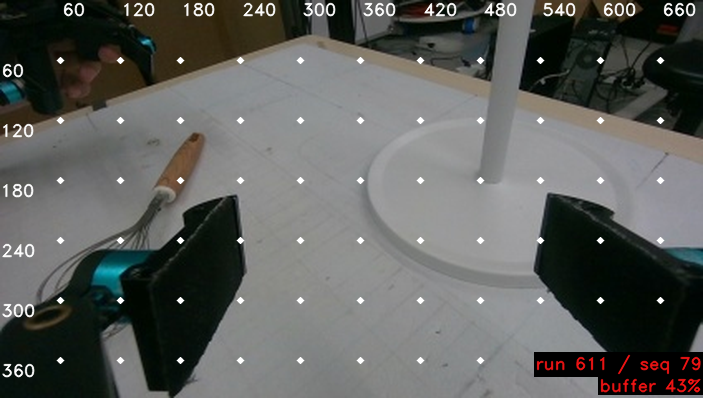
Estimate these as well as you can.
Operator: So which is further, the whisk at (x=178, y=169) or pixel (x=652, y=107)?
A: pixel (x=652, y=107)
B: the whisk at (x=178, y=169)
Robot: A
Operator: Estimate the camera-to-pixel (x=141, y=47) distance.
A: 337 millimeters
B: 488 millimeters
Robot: A
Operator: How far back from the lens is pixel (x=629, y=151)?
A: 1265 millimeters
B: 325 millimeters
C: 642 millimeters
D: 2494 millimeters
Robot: B
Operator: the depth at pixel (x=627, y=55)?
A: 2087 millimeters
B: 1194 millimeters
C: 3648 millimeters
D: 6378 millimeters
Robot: A
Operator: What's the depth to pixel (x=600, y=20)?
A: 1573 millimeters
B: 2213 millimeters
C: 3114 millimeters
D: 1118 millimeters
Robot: A
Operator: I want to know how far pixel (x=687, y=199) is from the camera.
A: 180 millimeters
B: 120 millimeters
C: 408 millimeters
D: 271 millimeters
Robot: D
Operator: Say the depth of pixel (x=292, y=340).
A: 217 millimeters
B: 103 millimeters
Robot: A
